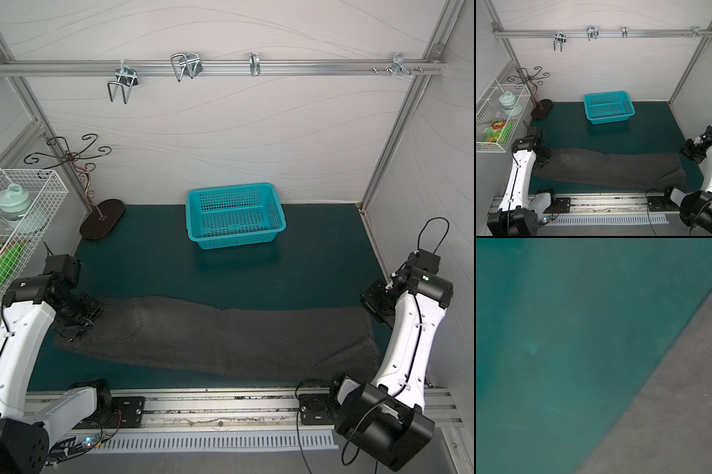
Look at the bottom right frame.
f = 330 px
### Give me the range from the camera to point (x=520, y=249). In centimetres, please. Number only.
36.2

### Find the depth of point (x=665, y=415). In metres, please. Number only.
0.304

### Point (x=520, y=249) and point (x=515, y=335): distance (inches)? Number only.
3.3

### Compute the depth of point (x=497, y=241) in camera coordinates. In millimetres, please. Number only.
377

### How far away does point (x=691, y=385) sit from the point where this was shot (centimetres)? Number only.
27.8

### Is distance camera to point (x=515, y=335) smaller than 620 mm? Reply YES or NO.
YES

